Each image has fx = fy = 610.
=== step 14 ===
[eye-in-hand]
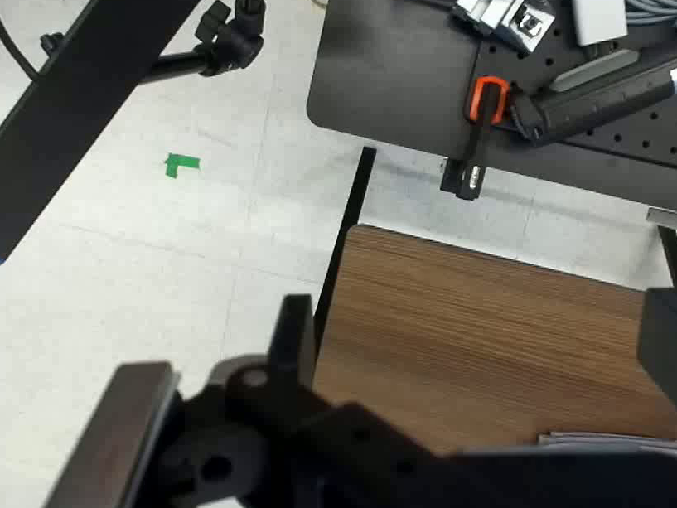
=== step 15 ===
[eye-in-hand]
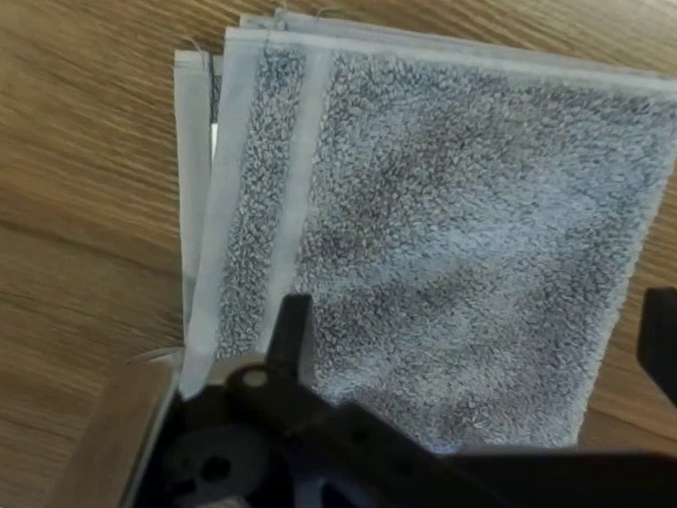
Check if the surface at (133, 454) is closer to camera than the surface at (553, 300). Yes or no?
yes
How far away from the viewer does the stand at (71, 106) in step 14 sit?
0.33 meters
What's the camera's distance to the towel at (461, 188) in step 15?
0.25 meters
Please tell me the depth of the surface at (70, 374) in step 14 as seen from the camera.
1.53 meters
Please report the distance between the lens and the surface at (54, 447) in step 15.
0.32 meters
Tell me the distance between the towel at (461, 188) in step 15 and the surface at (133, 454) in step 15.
0.18 meters
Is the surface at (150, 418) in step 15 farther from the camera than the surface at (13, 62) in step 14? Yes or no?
no
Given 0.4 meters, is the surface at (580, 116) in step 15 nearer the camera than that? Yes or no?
yes
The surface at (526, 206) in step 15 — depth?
0.25 meters
